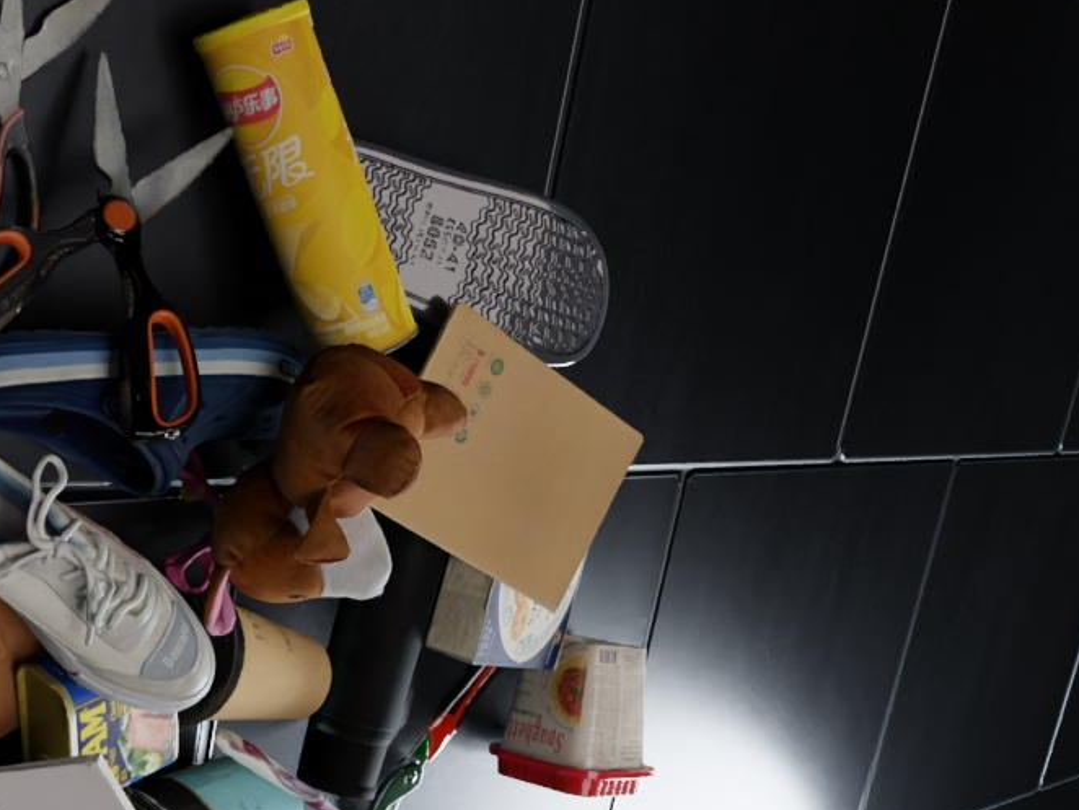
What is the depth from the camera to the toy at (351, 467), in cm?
90.7
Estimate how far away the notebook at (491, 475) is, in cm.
102.9
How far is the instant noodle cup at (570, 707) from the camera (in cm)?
126.2
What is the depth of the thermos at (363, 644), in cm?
108.8
